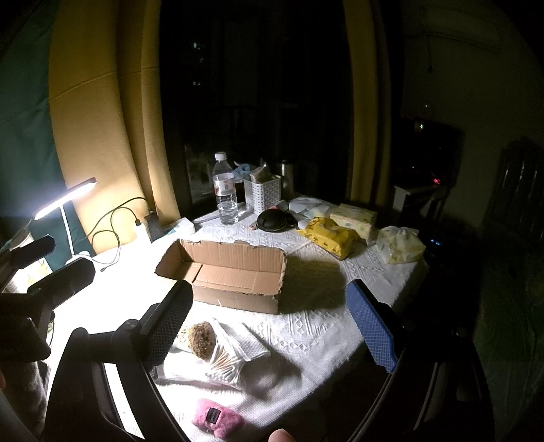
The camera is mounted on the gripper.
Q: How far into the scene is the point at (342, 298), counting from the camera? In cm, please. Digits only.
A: 39.9
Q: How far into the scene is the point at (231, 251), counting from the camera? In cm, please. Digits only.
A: 46.3
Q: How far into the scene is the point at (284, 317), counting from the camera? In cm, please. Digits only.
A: 36.9
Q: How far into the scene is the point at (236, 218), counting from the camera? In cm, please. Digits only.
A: 66.2
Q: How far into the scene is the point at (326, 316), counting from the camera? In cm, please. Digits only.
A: 36.5
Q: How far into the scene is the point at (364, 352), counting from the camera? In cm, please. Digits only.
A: 30.7
